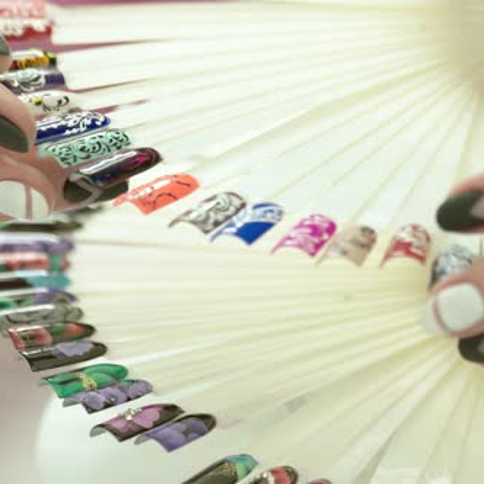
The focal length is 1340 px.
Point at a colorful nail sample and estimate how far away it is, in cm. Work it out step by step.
Pixel: (108, 175)
Opposite edges: (64, 197), (158, 152)
Span in the image = √((158 - 64)² + (197 - 152)²) = 104 px
Physical span ≈ 2.1 cm
Distance from the camera = focal length · physical span / span in the image = 1340 · 2.1 / 104 = 27.1 cm
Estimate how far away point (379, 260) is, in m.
0.29
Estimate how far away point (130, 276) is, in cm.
29.0
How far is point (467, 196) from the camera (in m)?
0.23
